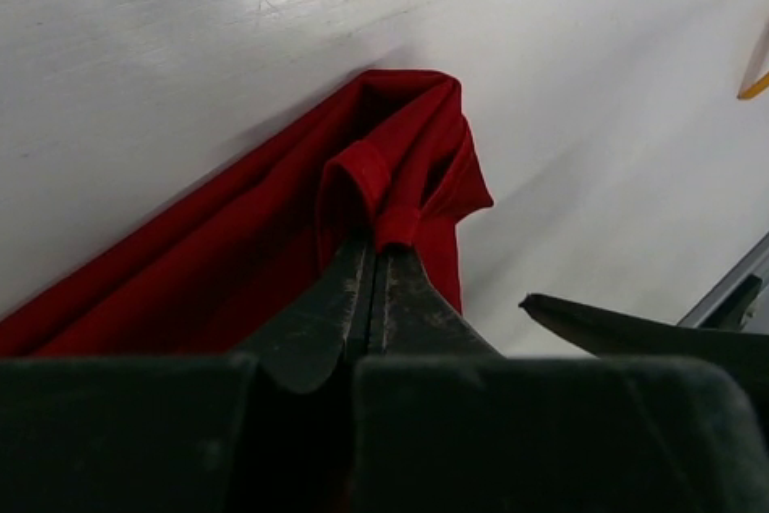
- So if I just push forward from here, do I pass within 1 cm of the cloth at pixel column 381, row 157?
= No
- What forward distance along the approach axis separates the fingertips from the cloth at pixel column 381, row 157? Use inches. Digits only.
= 0.3
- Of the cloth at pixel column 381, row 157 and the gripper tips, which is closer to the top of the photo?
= The cloth at pixel column 381, row 157
